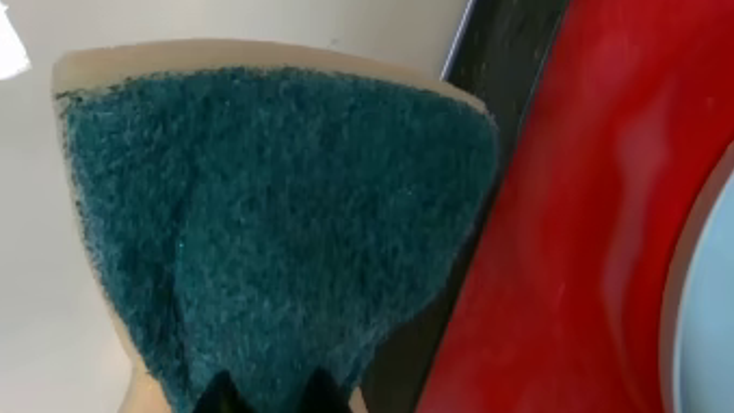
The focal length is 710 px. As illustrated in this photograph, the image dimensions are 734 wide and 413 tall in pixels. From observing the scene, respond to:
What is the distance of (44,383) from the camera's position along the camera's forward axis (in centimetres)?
18.1

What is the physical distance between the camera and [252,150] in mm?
86

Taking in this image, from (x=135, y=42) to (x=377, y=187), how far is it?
10.6cm

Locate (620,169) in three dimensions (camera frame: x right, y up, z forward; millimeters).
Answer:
(69, 11, 205)

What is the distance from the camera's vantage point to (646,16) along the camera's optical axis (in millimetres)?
198

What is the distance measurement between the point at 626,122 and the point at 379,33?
2.91 inches

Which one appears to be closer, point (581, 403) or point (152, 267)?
point (152, 267)

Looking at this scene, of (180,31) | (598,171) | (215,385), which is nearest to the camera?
(215,385)

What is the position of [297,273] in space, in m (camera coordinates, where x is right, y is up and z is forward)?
(-0.009, -0.008, 0.088)

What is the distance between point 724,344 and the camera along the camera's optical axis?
0.219 meters

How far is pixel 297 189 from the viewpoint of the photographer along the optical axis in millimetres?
87

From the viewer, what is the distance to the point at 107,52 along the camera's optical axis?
0.162 meters

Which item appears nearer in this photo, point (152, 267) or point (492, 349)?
point (152, 267)

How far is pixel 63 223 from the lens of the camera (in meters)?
0.175

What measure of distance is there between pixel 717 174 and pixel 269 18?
0.433ft

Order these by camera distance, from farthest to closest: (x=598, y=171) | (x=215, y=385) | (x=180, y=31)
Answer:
(x=598, y=171) → (x=180, y=31) → (x=215, y=385)

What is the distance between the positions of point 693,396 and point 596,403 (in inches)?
1.13

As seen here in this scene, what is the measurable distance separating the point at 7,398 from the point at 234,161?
135 millimetres

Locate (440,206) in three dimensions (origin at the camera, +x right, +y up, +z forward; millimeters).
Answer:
(10, 0, 98)

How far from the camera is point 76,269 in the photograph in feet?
0.582

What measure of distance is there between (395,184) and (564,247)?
0.124 m

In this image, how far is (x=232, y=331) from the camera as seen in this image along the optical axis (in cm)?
8.5

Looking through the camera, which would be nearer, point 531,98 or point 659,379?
point 531,98
